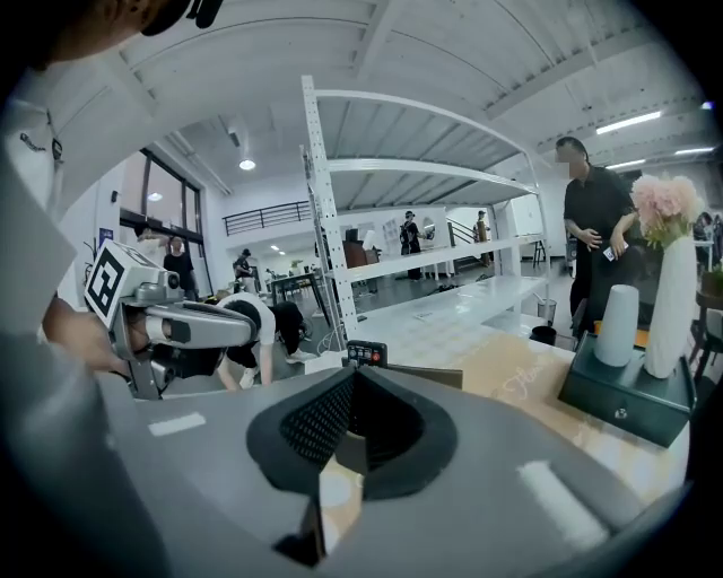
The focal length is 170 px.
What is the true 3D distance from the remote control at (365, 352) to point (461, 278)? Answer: 3.90 m.
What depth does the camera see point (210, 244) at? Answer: 4.71 m.
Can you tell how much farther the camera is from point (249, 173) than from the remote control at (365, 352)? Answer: 4.53 m.
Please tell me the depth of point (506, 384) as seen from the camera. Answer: 0.26 m.
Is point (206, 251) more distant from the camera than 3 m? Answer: Yes.
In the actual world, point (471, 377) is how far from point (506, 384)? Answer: 0.08 m.
